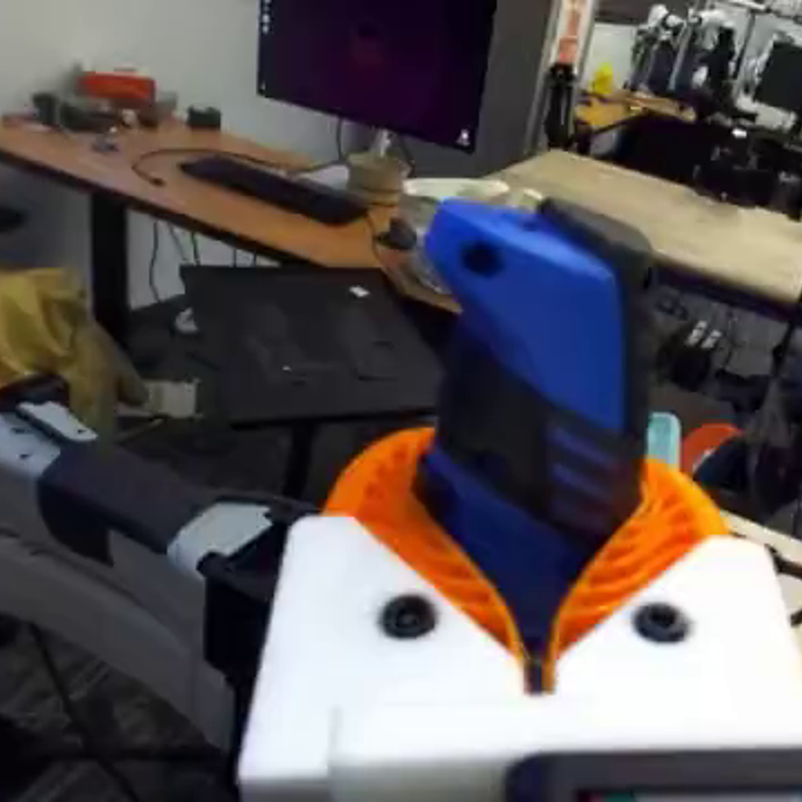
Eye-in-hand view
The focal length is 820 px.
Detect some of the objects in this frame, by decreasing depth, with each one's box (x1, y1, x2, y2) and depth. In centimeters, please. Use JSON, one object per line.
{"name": "black computer monitor", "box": [258, 0, 497, 151], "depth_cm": 177.5}
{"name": "black keyboard", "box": [180, 156, 368, 225], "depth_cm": 172.9}

